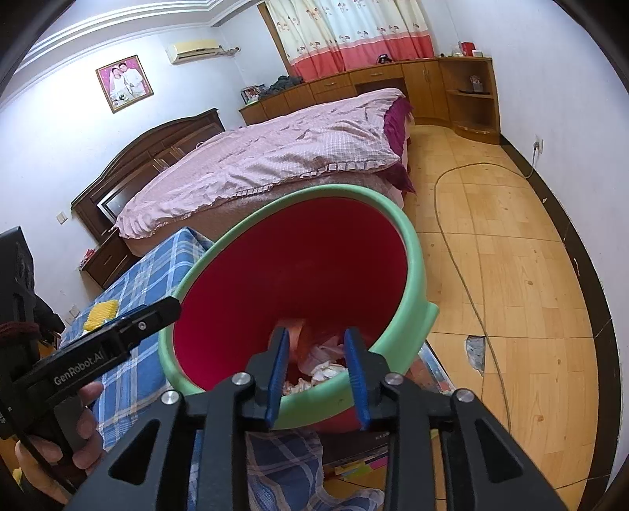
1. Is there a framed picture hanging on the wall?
Yes, a framed picture hangs on the wall.
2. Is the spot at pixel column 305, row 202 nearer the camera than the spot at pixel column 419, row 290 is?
nope
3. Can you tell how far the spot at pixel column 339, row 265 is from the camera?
31.2 cm
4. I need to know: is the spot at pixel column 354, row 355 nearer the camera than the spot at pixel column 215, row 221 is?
yep
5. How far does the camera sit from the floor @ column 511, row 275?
69.1 cm
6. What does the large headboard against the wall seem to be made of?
It seems to be made of dark wood.
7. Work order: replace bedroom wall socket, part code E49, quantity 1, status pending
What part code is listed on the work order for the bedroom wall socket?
Part code E49
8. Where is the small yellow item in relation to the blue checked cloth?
On the blue checked cloth
